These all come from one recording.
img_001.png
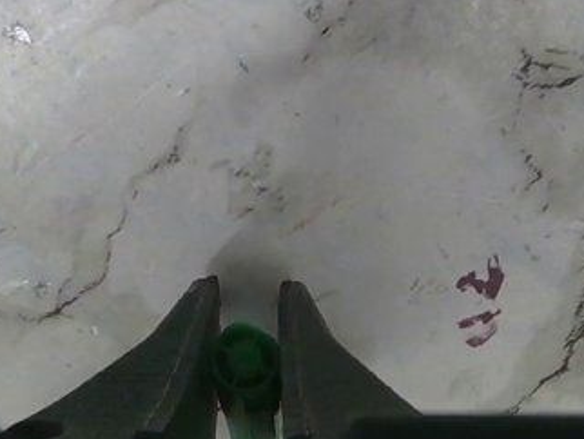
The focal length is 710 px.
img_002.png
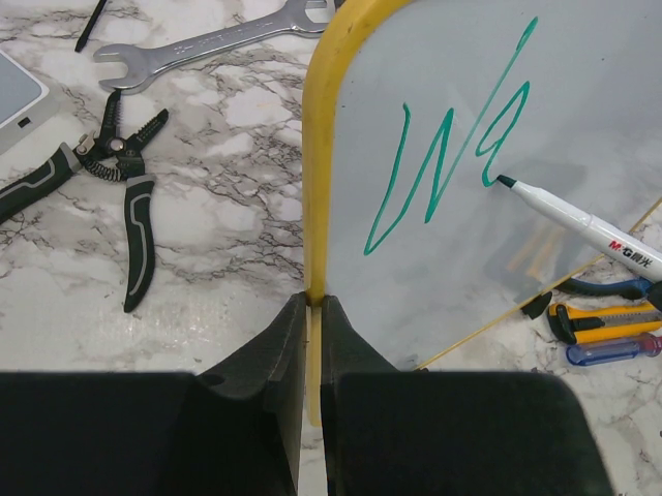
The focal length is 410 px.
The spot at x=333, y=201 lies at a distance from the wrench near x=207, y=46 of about 31.8 centimetres.
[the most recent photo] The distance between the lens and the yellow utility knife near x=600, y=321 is 37.9 centimetres.
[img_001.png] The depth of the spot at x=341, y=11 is 13.1 centimetres.
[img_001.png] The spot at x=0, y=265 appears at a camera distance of 14.8 centimetres.
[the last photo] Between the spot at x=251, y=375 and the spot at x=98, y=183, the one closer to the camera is the spot at x=251, y=375.
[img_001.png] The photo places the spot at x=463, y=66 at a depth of 13.6 centimetres.
